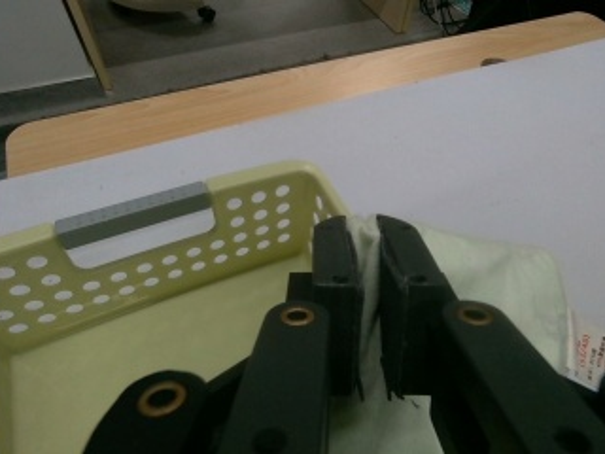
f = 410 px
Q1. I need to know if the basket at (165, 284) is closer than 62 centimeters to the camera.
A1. Yes

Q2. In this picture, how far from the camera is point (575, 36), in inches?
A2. About 22.1 inches

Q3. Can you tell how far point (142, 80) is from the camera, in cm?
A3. About 137.8 centimeters

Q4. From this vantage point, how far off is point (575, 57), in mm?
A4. About 490 millimeters

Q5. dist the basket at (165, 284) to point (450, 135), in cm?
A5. About 29.3 centimeters

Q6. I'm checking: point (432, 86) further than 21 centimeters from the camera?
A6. Yes

